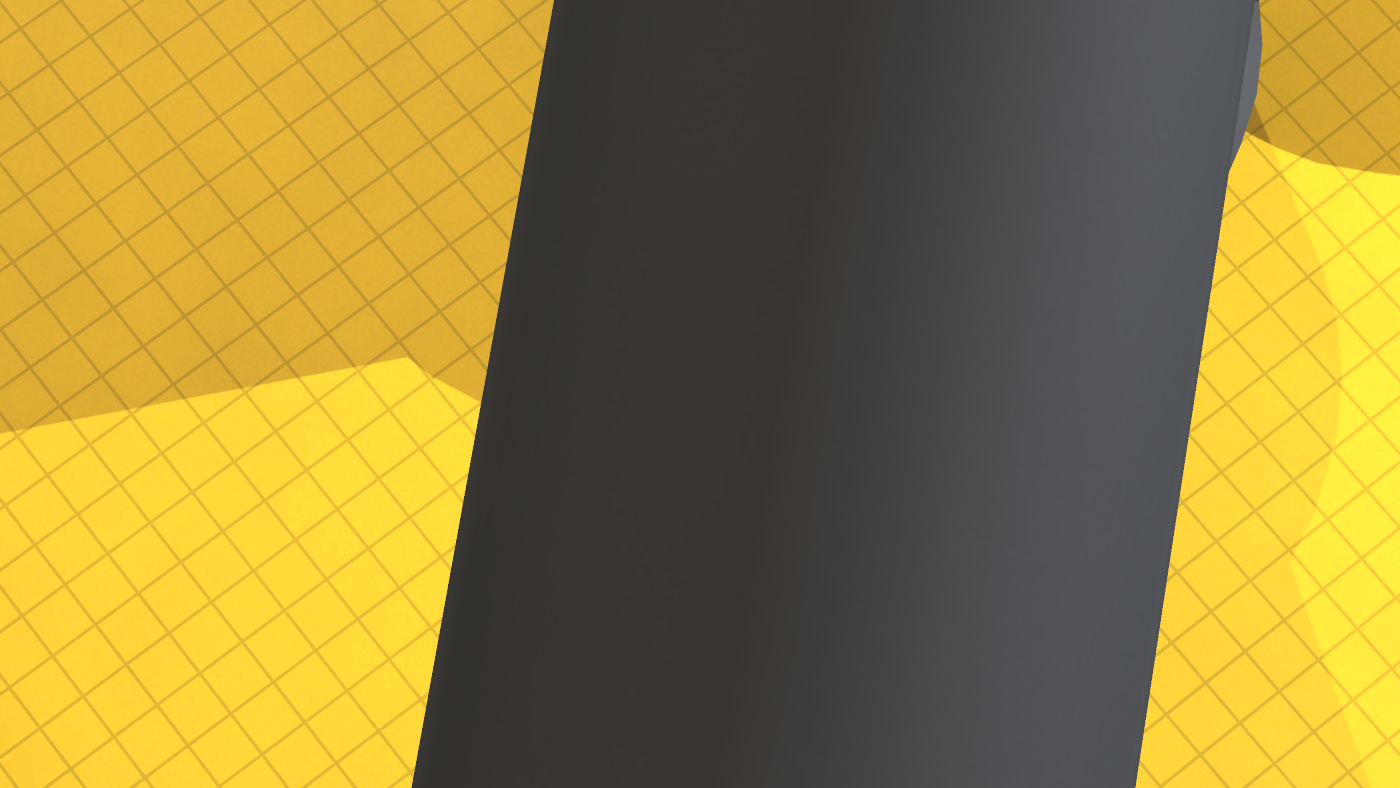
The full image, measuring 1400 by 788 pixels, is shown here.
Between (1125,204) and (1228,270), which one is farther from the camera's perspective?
(1228,270)

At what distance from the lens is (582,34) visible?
13.05 inches

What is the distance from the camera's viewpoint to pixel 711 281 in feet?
1.03

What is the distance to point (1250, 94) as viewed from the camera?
2.122ft

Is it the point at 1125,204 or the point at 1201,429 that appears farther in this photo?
the point at 1201,429

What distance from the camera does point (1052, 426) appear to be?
315 millimetres

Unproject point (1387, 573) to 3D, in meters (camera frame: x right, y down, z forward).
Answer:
(0.122, 0.032, 0.654)

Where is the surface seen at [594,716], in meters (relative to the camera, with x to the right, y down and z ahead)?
(-0.009, 0.027, 0.310)

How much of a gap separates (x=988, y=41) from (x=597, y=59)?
0.04 meters

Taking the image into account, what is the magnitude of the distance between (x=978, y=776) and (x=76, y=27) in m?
0.41

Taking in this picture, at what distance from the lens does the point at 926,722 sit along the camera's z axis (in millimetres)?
308

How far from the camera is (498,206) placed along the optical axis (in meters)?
0.67

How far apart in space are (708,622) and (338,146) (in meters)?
0.38

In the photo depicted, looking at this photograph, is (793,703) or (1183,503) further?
(1183,503)

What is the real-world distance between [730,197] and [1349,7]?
1.295 ft

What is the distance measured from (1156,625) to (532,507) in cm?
6.0

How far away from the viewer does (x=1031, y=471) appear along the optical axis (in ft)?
1.03

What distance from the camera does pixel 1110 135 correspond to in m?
0.32

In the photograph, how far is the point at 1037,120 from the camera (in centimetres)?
31.6

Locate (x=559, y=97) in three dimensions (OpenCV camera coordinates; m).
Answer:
(-0.013, -0.027, 0.333)
